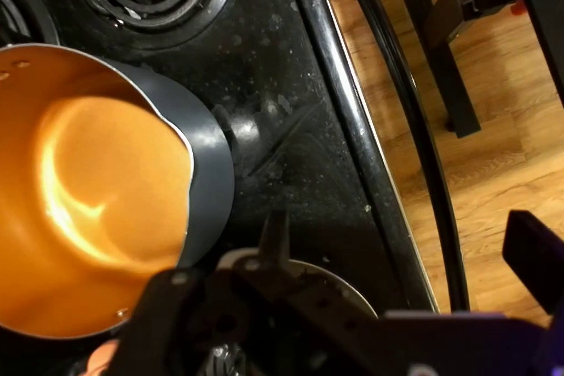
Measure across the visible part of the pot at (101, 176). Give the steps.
Real size ≈ 23.9 cm
Opposite edges: (100, 58), (100, 331)
Apparent size = 331 − 58 = 273 px
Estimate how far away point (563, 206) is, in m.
1.304
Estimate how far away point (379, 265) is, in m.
0.419
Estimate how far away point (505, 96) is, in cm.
125.6
